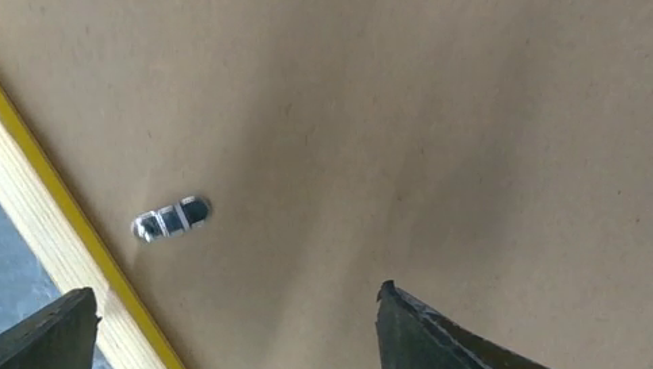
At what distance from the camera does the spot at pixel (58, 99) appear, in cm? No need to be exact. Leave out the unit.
15

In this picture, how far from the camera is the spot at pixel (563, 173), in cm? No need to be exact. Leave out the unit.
17

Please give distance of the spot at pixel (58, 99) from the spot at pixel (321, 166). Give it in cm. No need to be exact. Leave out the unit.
7

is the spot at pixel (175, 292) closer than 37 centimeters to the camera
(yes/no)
yes

